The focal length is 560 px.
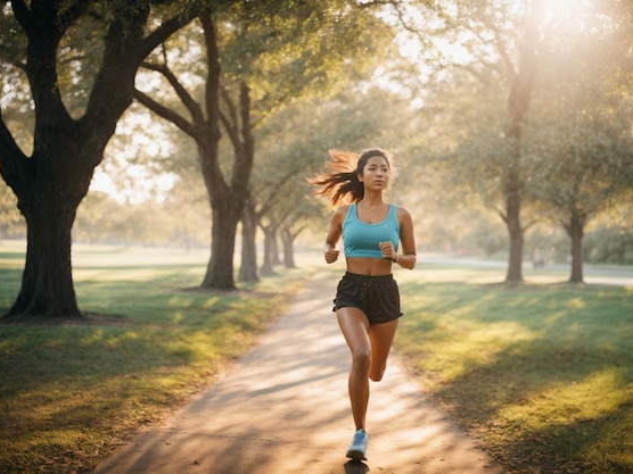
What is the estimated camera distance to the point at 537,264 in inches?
1776

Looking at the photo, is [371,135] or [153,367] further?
[371,135]

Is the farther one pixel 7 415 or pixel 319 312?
pixel 319 312

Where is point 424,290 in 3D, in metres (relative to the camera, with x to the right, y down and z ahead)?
(4.64, 2.31, 24.03)

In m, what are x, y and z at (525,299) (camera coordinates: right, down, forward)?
(7.10, 2.13, 18.89)

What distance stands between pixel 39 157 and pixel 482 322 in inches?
415

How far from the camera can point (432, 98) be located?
2682 centimetres

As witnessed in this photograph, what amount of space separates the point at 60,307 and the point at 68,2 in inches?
227

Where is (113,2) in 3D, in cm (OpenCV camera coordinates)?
(-373, -431, 1035)

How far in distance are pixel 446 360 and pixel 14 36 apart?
12.5m

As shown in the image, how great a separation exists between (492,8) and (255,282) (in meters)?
16.0

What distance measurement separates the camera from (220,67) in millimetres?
16806

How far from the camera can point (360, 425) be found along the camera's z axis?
4678 millimetres

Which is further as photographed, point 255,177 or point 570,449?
point 255,177

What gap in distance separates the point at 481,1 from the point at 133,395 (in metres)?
11.8

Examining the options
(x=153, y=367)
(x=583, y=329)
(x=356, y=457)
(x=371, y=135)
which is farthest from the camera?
(x=371, y=135)

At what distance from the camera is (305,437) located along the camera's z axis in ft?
16.8

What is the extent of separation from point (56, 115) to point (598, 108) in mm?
12534

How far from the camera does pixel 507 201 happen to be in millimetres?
24723

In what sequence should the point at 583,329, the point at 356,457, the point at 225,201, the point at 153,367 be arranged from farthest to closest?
the point at 225,201 → the point at 583,329 → the point at 153,367 → the point at 356,457

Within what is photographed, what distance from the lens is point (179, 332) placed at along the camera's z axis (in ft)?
35.4

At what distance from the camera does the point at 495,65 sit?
79.0ft

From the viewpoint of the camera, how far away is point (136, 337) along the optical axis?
9.90 meters
